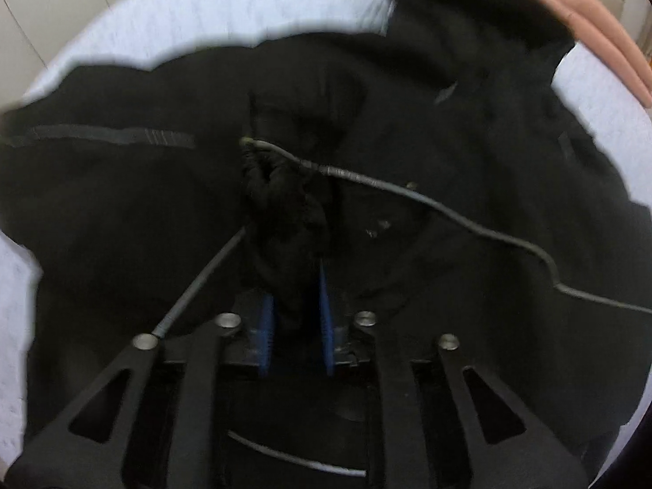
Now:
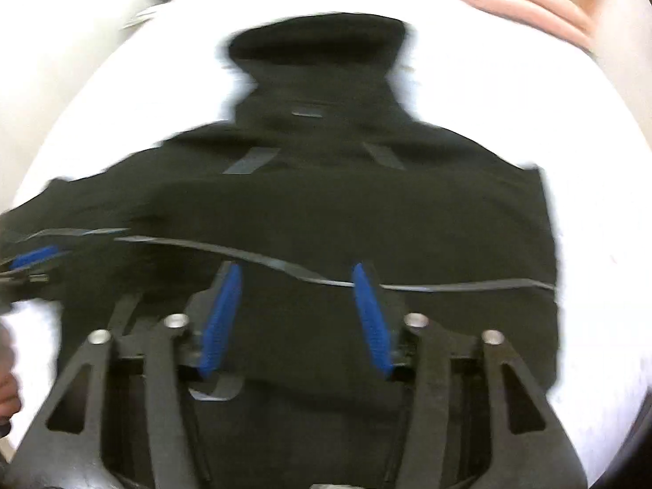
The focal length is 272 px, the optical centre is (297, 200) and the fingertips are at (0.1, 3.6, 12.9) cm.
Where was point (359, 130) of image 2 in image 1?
[544, 114]
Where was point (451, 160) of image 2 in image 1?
[604, 174]
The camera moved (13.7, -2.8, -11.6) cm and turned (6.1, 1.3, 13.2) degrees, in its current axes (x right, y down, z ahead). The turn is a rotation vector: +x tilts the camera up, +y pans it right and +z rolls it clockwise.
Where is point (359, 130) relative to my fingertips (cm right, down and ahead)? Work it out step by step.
In image 1: (544, 114)
Lens distortion: too large to triangulate
Depth by eye ≈ 28.3 cm
Right of the camera ≈ 6.7 cm
Down from the camera ≈ -7.7 cm
Offset = (right, down, depth) − fingertips = (6.7, -7.7, 28.3) − (0.1, 3.6, 12.9) = (6.6, -11.3, 15.4) cm
Is that point where the fingertips would close? no
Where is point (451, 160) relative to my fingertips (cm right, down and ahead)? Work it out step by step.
In image 1: (604, 174)
Lens distortion: too large to triangulate
Depth by eye ≈ 23.8 cm
Right of the camera ≈ 15.4 cm
Down from the camera ≈ -4.0 cm
Offset = (right, down, depth) − fingertips = (15.4, -4.0, 23.8) − (0.1, 3.6, 12.9) = (15.3, -7.6, 10.9) cm
Is that point where the fingertips would close? no
